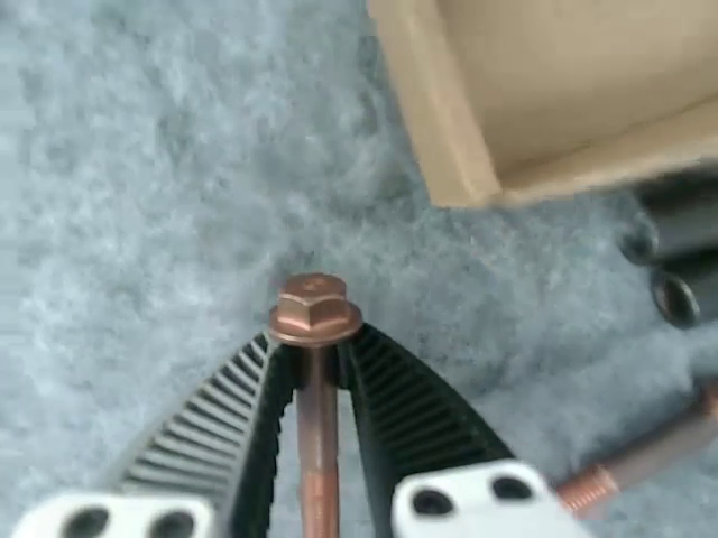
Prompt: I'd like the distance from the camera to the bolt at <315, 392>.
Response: 0.120 metres

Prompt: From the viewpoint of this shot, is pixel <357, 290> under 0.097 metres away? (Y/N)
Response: N

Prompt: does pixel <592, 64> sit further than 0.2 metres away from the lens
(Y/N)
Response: N

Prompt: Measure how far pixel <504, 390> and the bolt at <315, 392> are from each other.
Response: 0.061 metres

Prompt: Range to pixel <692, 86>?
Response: 0.129 metres

